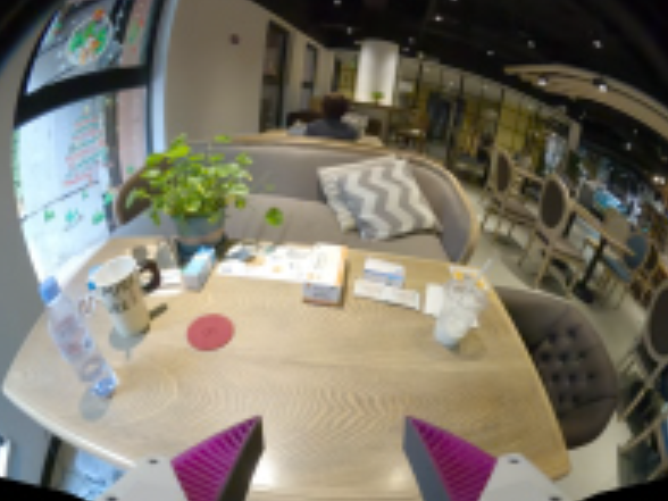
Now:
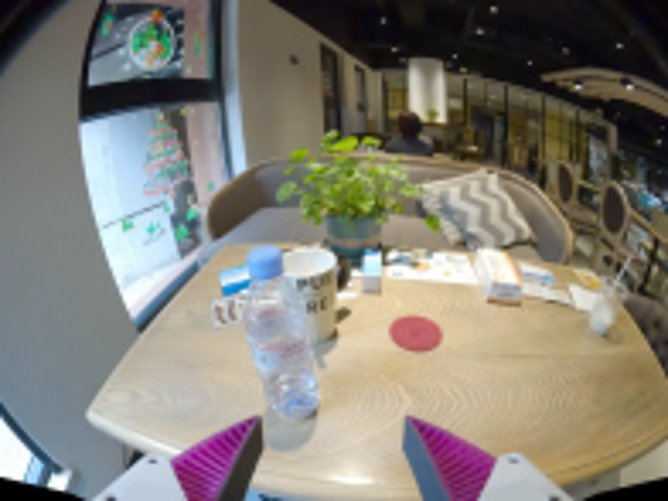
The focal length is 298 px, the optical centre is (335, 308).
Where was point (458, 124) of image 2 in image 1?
[407, 107]
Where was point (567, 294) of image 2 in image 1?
[418, 296]
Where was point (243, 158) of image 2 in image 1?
[162, 140]
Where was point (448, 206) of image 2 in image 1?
[344, 192]
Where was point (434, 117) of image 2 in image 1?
[379, 99]
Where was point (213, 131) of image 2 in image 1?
[137, 115]
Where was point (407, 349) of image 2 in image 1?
[194, 347]
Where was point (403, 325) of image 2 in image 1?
[201, 323]
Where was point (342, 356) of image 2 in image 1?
[144, 349]
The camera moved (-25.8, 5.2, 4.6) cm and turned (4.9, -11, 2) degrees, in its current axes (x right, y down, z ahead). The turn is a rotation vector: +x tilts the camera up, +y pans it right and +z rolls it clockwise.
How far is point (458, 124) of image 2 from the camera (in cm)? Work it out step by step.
In image 1: (407, 107)
Lens distortion: too large to triangulate
Depth by eye ≈ 468.9 cm
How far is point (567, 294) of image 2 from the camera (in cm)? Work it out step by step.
In image 1: (418, 296)
Lens distortion: too large to triangulate
Depth by eye ≈ 55.8 cm
